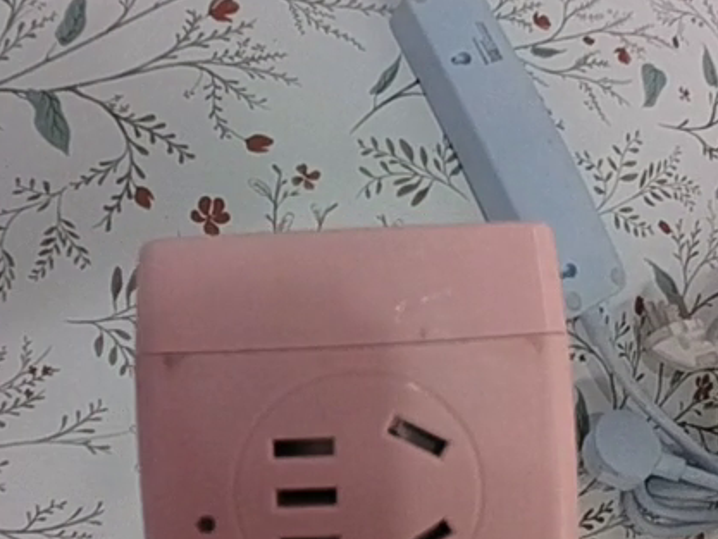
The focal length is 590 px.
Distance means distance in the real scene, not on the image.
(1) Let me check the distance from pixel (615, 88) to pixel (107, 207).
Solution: Roughly 276 millimeters in a straight line.
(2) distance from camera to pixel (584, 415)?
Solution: The camera is 271 millimeters from pixel (584, 415).
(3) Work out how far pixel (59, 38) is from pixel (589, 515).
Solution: About 355 millimeters apart.
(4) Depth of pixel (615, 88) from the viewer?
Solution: Close to 305 millimeters.
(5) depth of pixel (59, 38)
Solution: Maybe 246 millimeters.
